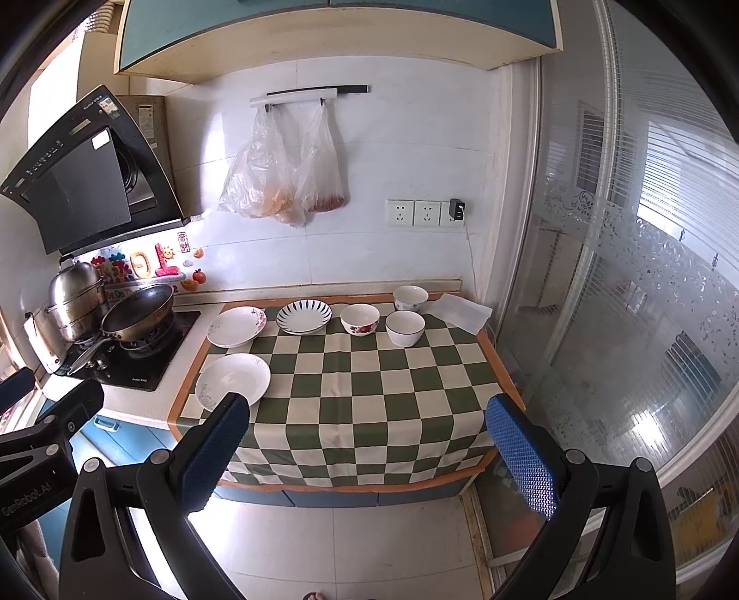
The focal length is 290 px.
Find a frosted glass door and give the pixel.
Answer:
(624, 323)

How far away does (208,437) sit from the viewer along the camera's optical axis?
0.076 meters

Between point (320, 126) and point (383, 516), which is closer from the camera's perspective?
point (320, 126)

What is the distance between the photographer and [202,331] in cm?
84.5

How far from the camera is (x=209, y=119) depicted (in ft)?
2.029

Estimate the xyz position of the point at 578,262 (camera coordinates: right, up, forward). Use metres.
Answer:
(0.491, 0.119, 0.534)

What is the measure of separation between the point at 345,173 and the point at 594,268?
2.372 ft

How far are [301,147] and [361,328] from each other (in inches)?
21.58

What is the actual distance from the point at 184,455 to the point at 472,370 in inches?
28.88

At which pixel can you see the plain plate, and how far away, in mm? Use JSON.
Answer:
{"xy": [232, 381], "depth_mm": 676}

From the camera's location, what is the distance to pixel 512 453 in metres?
0.085

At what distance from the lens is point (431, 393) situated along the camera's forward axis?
655mm

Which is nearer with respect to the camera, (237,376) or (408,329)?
(237,376)

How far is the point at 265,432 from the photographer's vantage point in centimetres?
56.1

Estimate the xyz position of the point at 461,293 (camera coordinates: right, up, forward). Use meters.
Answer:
(0.344, 0.074, 1.046)

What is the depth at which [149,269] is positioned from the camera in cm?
87.8

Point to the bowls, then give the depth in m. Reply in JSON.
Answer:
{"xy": [405, 328], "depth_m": 0.825}

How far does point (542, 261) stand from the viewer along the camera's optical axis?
2.230 ft

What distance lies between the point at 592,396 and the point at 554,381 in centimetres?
15.6

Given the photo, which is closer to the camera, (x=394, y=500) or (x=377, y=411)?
(x=377, y=411)
